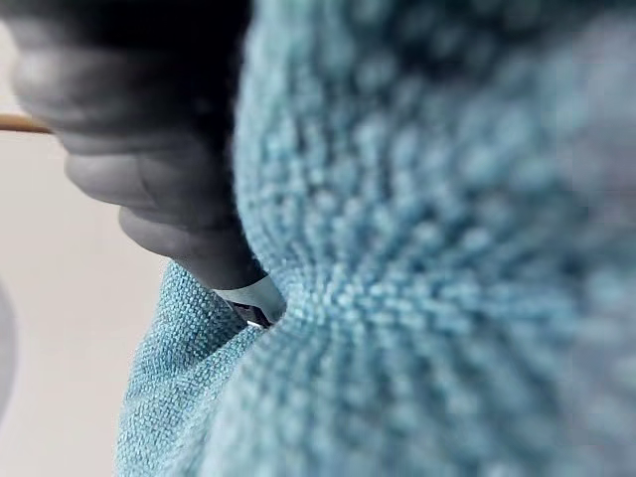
Input: Where along the depth axis is point (204, 219), counting from the camera? Measure in meters.
Output: 0.06 m
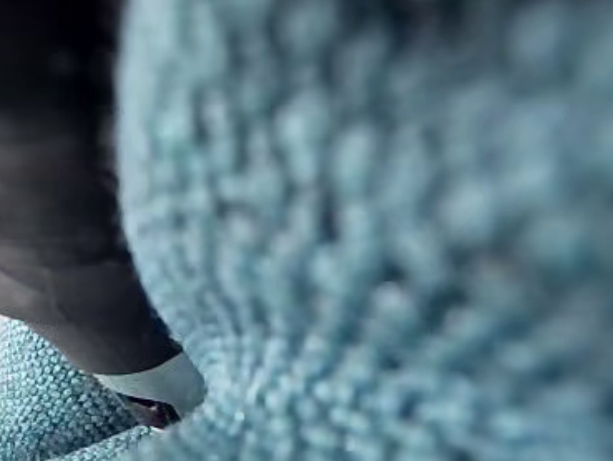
Input: Where along the depth axis is point (120, 275), counting from the camera? Measure in meters.
Output: 0.07 m
